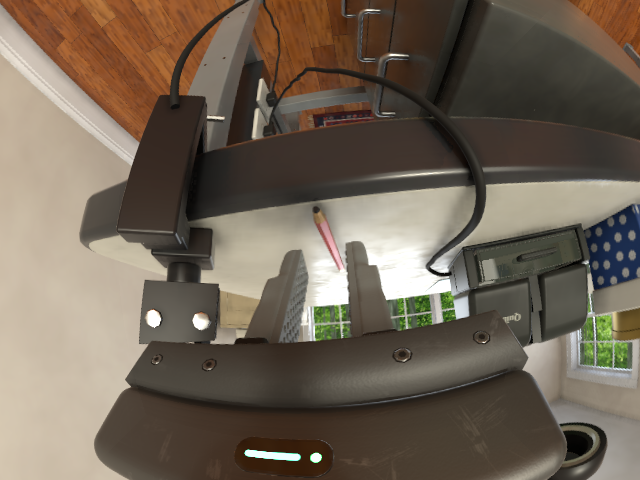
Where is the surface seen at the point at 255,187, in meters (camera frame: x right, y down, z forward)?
(-0.034, -0.028, 0.130)

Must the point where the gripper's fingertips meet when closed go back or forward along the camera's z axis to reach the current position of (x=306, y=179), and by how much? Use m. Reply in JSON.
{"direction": "back", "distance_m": 0.026}

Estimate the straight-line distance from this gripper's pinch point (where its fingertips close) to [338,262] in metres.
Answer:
0.087

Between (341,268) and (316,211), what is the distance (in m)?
0.144

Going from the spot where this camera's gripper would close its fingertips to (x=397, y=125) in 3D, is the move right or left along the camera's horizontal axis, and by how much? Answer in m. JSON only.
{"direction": "right", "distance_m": 0.039}

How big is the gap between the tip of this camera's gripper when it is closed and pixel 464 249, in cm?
17.2

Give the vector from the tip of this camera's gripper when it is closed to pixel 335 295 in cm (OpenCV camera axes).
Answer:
(3.3, 12.1, 45.3)

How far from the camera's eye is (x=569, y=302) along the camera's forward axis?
189 mm

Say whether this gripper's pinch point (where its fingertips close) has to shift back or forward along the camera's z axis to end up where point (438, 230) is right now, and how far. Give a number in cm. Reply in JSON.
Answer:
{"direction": "forward", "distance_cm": 3.5}

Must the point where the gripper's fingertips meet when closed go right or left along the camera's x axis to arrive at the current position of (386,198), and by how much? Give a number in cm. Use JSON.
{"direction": "right", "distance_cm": 3.1}

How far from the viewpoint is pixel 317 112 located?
3.488 ft

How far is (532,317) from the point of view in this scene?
0.693 ft

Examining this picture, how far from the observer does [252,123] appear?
1.551 ft

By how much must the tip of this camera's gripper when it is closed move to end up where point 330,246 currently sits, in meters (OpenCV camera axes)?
(0.004, -0.007, 0.033)

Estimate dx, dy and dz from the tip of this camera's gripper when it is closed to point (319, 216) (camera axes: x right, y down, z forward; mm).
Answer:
(-4, -24, -17)

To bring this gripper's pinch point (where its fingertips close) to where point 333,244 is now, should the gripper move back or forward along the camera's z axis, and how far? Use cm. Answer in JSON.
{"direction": "forward", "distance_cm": 3.3}

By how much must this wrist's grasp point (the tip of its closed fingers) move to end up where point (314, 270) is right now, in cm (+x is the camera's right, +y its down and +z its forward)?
(-1.0, 2.3, 14.7)

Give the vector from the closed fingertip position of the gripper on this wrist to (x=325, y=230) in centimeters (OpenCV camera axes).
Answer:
(-0.1, -1.8, 0.2)
